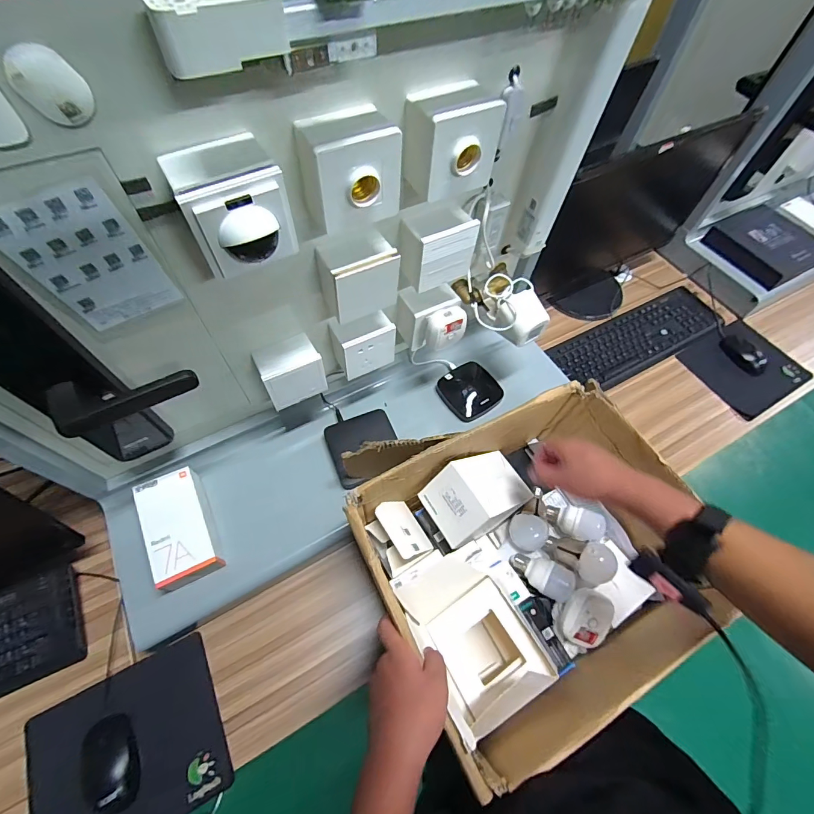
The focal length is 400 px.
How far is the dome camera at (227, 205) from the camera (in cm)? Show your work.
Edge pixels: (206, 142), (255, 268)
Physical size ≈ 12.2 cm
Size in pixels = √((255 - 206)² + (268 - 142)²) = 135 px
Distance from the camera = focal length · physical size / size in pixels = 400 · 12.2 / 135 = 36.1 cm
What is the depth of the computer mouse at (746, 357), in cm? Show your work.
Edge pixels: (722, 337), (764, 371)
Physical size ≈ 12.4 cm
Size in pixels = √((764 - 722)² + (371 - 337)²) = 54 px
Distance from the camera = focal length · physical size / size in pixels = 400 · 12.4 / 54 = 91.9 cm
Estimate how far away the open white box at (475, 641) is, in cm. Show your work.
Edge pixels: (408, 570), (506, 719)
Physical size ≈ 23.5 cm
Size in pixels = √((506 - 408)² + (719 - 570)²) = 178 px
Distance from the camera = focal length · physical size / size in pixels = 400 · 23.5 / 178 = 52.8 cm
